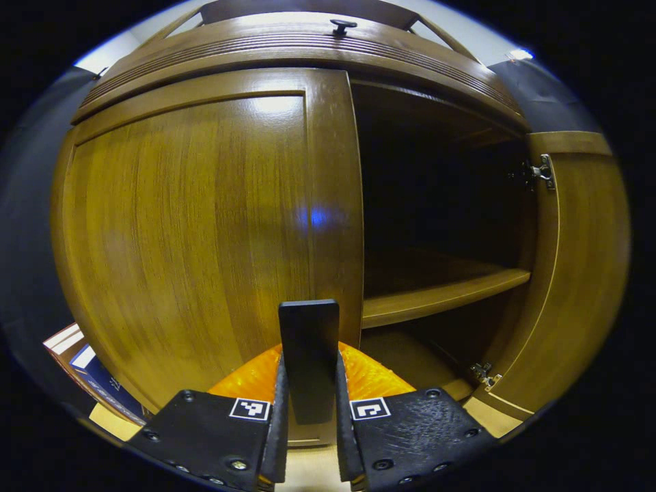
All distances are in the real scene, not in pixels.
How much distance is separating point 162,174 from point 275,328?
13.3cm

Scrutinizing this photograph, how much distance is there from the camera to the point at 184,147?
95mm

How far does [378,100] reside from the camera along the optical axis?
0.141 metres

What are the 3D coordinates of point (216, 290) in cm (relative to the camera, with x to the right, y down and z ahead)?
(-6.8, 3.1, 11.8)

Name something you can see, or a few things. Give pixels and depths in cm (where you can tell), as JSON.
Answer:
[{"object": "shelf", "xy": [440, 294], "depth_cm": 17.5}, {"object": "brown wooden shoe cabinet", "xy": [303, 51]}, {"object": "drawer knob", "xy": [343, 26]}]

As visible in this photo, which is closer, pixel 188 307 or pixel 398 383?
pixel 398 383

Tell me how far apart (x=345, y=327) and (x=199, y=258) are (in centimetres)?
10.7

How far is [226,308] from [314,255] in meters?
0.068

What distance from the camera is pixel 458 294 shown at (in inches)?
6.67

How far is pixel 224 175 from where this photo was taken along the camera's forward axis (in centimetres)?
10.5

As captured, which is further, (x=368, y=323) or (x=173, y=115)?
(x=368, y=323)

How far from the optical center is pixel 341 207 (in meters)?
0.125

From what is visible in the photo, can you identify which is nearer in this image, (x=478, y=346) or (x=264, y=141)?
(x=264, y=141)

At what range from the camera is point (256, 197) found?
0.113 m

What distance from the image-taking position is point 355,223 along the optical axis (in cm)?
12.9

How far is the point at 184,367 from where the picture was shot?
0.395 feet

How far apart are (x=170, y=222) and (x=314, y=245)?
0.089m

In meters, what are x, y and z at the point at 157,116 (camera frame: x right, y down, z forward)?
(-0.108, -0.097, 0.083)
